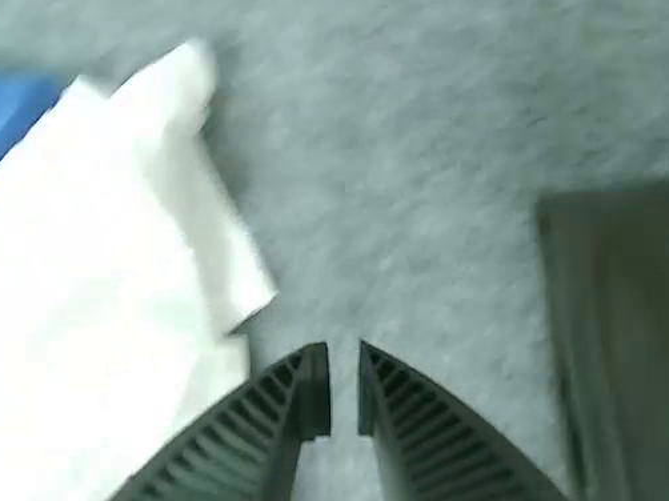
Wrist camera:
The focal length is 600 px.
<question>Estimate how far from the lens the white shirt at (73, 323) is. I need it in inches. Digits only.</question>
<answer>8.5</answer>
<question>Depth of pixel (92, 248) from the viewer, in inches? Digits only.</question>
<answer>8.5</answer>
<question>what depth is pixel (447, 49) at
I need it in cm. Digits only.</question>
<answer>26.1</answer>
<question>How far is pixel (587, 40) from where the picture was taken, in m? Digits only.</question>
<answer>0.251</answer>
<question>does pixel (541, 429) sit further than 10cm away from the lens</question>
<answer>Yes</answer>
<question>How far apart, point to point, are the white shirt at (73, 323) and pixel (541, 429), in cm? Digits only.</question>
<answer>19.1</answer>
